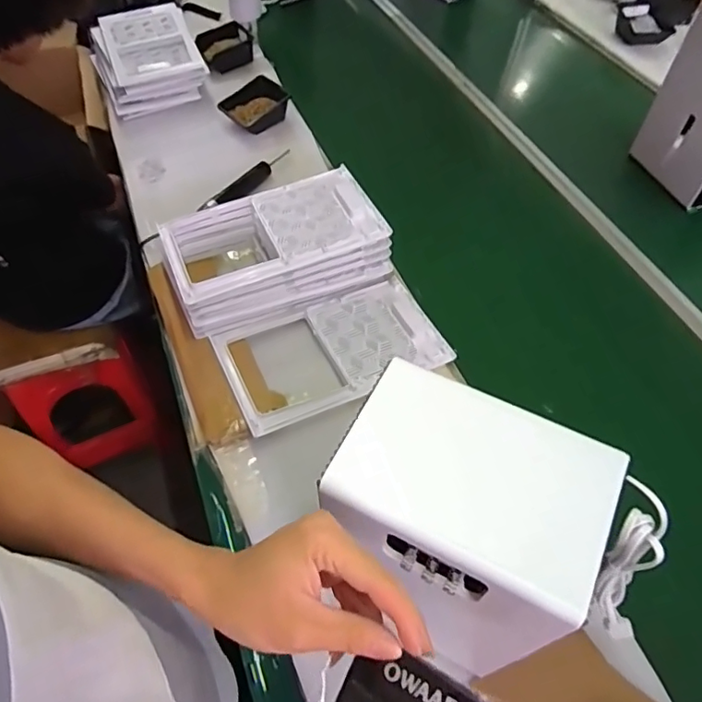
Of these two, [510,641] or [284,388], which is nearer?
[510,641]

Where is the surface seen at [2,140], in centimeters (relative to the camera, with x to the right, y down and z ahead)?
(-61.3, -36.8, 94.5)

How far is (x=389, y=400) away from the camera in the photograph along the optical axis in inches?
18.08

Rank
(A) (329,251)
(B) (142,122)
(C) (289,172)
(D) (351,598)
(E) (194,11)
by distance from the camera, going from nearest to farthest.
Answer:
(D) (351,598)
(A) (329,251)
(C) (289,172)
(B) (142,122)
(E) (194,11)

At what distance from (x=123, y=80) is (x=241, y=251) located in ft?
1.93

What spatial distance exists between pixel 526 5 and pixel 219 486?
6.011ft

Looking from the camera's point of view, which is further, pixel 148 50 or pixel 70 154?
pixel 148 50

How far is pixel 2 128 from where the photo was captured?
944mm

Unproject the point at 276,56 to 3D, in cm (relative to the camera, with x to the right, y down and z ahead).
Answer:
(-24.5, -94.5, 176.2)

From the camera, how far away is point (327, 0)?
5.792 feet

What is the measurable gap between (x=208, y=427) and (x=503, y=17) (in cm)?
179.4

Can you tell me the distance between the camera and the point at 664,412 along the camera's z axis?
0.94 metres

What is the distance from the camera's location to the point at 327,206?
94.3 centimetres

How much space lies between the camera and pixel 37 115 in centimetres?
96.1

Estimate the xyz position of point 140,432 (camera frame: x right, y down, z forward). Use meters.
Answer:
(-0.584, 0.225, 1.501)

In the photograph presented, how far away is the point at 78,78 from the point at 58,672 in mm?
1806

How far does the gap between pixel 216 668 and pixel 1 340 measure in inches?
42.13

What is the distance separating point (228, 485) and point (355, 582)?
0.49 metres

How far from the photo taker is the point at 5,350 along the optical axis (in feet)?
4.15

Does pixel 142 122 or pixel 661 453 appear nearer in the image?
pixel 661 453

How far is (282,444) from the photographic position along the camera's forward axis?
822mm

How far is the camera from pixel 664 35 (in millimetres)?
1544

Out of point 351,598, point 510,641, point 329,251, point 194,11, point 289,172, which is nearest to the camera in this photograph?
point 351,598
